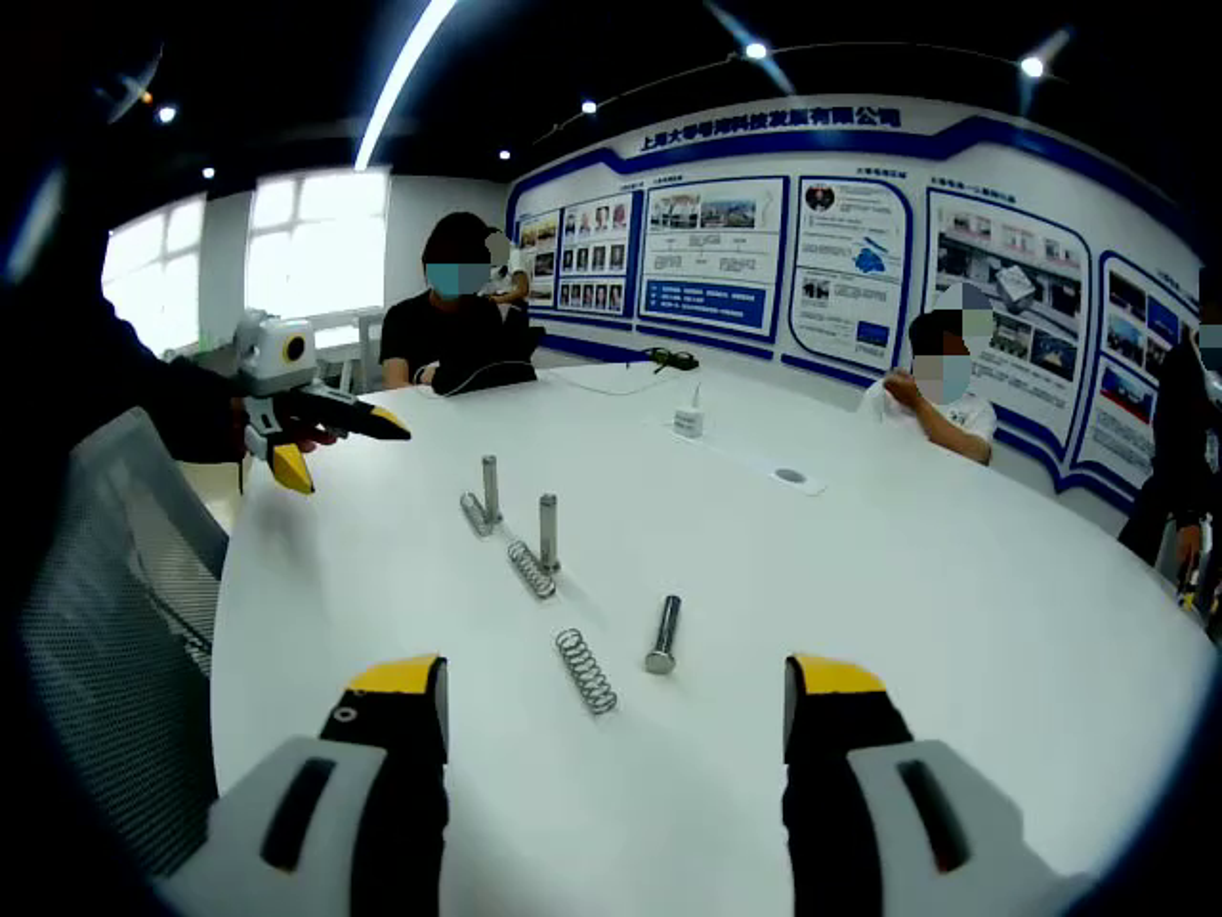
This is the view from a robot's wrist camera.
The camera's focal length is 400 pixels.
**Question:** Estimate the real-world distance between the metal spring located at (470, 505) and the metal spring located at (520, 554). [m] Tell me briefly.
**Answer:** approx 0.087 m

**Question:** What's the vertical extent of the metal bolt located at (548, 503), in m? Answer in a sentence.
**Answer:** Its top is 0.055 m up.

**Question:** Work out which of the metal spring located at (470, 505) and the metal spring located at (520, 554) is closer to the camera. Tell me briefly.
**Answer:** The metal spring located at (520, 554), I think.

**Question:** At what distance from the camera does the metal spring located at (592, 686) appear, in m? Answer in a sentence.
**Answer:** The camera is 0.186 m from the metal spring located at (592, 686).

